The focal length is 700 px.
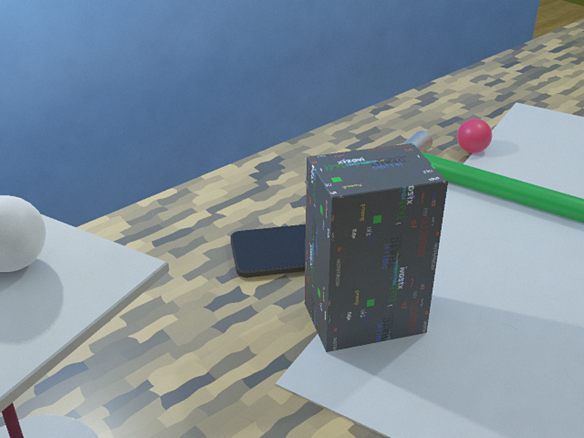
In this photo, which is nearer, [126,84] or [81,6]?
[81,6]

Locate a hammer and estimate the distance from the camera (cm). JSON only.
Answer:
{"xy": [502, 184], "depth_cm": 77.2}

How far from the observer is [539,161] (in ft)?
2.82

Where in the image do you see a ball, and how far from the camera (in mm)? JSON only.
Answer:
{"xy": [474, 135], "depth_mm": 852}

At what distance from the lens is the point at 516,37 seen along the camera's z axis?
1594mm

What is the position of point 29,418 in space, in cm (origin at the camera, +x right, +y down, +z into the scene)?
(-19.4, 14.7, 51.6)

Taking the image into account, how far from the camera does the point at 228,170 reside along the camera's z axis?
847 mm

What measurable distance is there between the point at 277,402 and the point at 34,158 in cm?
52.4

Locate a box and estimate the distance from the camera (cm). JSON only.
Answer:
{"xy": [371, 244], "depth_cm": 53.1}

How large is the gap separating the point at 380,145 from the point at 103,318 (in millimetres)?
593

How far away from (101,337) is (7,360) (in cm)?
26.5

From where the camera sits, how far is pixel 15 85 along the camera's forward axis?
0.84 m

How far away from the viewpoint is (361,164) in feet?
1.77

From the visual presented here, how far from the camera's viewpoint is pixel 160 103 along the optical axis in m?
0.99

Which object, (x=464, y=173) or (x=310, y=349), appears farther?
(x=464, y=173)

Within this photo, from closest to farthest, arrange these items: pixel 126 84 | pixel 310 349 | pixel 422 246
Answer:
pixel 422 246, pixel 310 349, pixel 126 84

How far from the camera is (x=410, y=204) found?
20.51 inches

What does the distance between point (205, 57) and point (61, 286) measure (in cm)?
68.2

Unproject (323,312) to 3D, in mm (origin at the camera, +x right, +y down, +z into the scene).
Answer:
(26, 76, 570)

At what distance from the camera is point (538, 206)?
0.76 metres
